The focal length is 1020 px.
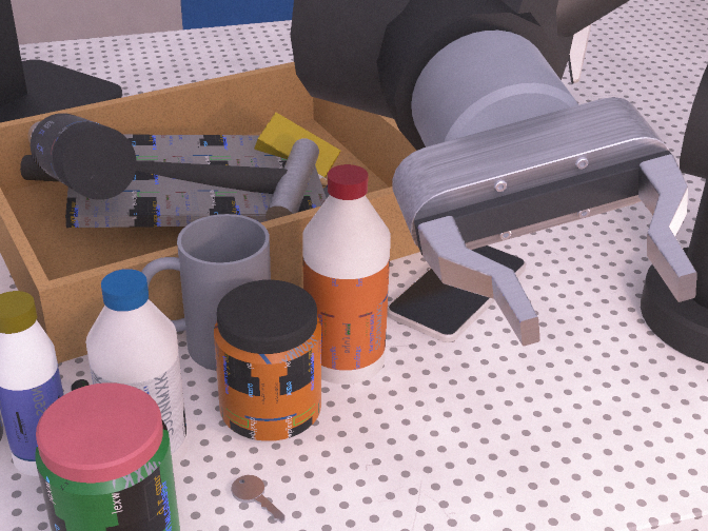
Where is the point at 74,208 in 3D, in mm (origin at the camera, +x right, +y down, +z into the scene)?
(-250, -51, 905)

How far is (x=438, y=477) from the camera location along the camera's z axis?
74.1 centimetres

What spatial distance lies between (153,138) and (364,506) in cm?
48.4

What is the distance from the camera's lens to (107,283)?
0.669 meters

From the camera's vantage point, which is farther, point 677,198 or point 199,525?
point 199,525

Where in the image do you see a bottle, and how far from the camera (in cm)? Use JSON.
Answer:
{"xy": [21, 372], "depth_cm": 67.8}

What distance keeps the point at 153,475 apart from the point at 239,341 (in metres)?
0.131

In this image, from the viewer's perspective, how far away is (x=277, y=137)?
102.5cm

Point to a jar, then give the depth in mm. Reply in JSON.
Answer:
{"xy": [269, 359], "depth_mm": 717}

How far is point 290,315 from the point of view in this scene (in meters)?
0.730

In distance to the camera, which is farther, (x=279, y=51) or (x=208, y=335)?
(x=279, y=51)

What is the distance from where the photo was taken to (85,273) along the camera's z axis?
812mm

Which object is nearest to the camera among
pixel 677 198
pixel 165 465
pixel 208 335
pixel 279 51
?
pixel 677 198

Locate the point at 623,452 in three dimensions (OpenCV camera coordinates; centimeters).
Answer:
(20.2, 14.1, 76.6)

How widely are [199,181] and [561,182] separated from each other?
0.603 meters

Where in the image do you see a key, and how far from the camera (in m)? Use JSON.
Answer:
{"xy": [255, 494], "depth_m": 0.720}

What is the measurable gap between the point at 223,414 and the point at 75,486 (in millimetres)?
186

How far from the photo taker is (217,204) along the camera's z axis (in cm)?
93.5

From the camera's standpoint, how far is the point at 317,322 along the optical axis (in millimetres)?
751

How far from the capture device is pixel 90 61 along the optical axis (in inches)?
52.13
